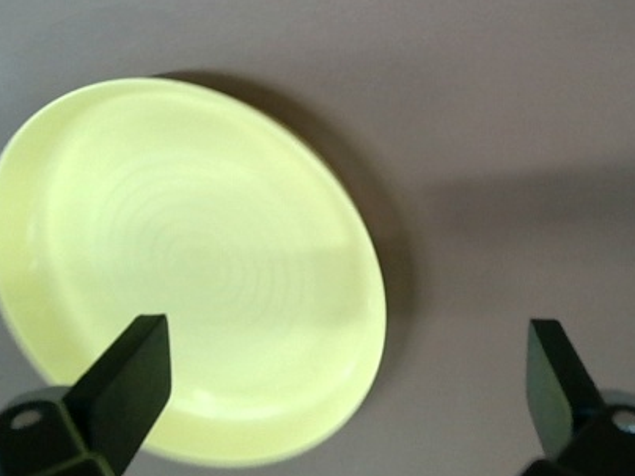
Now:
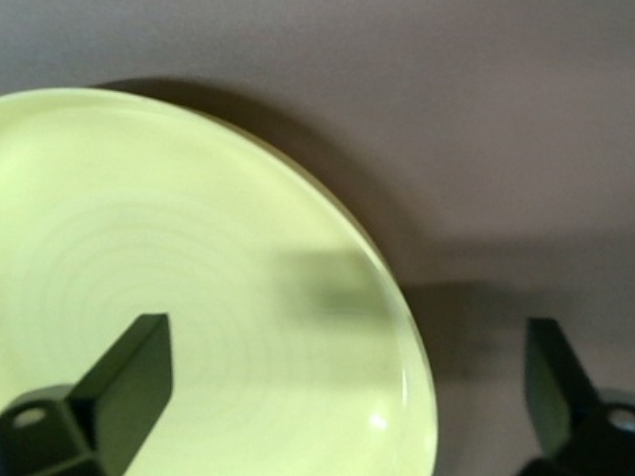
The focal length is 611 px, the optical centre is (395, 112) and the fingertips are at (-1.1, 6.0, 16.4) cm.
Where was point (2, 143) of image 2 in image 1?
[79, 126]
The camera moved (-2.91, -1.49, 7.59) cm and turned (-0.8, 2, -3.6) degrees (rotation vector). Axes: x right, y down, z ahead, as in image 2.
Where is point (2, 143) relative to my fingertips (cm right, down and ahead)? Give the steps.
Match in image 1: (79, 126)
Lens distortion: small
Without the rotation = (79, 126) rotated by (0.8, -2, 3.6) degrees = (51, 97)
Parallax in x = 51 - 2 = 49 px
Pixels from centre = 51 - 395 = -344 px
Depth = (focal length * move right - pixels from centre * move ahead) / parallax = (611 * (-2.91) - (-344) * 7.59) / 49 = (-1778.01 - (-2610.96)) / 49 = 832.95 / 49 = 17.0 cm
Right of the camera = (x - centre x) * depth / focal length = (2 - 395) * 17.0 / 611 = -10.9 cm
Down from the camera = (y - centre y) * depth / focal length = (143 - 112) * 17.0 / 611 = 0.9 cm
From the fingertips = (right, down, depth) - fingertips = (-10.9, 0.9, 17.0) - (-1.1, 6.0, 16.4) = (-9.8, -5.1, 0.6) cm
Between the fingers? no
